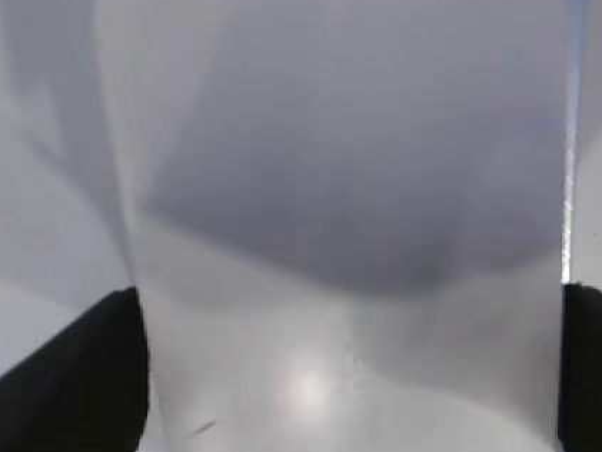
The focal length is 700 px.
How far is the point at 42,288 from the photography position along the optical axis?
14.5 centimetres

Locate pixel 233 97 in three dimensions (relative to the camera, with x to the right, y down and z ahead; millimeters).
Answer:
(-9, -17, 96)

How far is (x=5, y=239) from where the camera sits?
5.53 inches

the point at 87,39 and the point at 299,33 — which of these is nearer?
the point at 299,33

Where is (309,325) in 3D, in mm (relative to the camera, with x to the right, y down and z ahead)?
(1, 15, 107)

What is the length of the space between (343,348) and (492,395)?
0.026 m

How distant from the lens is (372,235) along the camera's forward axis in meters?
0.101

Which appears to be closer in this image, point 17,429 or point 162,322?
point 17,429

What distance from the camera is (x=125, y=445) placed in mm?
114

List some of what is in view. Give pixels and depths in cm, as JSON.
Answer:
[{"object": "white eraser", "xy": [341, 212], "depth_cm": 10.0}]

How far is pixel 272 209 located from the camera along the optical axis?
0.330 ft

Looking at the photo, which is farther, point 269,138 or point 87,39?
point 87,39

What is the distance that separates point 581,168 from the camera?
0.139 m

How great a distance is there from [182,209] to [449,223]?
0.038 metres

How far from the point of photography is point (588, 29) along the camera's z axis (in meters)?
0.126

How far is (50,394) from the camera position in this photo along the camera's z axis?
0.297 ft

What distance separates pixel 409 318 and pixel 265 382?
0.080 feet

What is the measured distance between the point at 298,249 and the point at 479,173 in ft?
0.093
